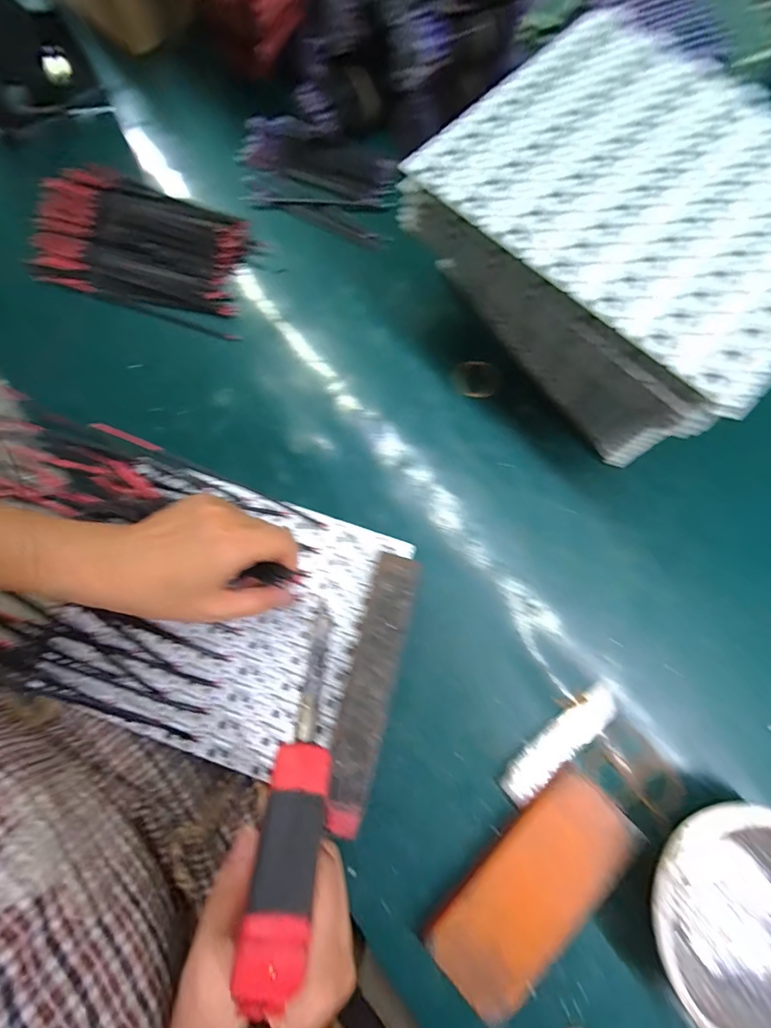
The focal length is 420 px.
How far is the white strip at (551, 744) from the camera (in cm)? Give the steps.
Edge pixels: (504, 793), (613, 694)
Actual size ≈ 10.7 cm
Apparent size = √((613 − 504)² + (793 − 694)²) = 147 px
Depth = focal length × actual size / apparent size = 420 × 10.7 / 147 = 30.6 cm
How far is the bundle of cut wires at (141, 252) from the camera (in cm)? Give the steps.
Edge pixels: (39, 186), (252, 254)
Actual size ≈ 22.0 cm
Apparent size = √((252 − 39)² + (254 − 186)²) = 224 px
Depth = focal length × actual size / apparent size = 420 × 22.0 / 224 = 41.2 cm
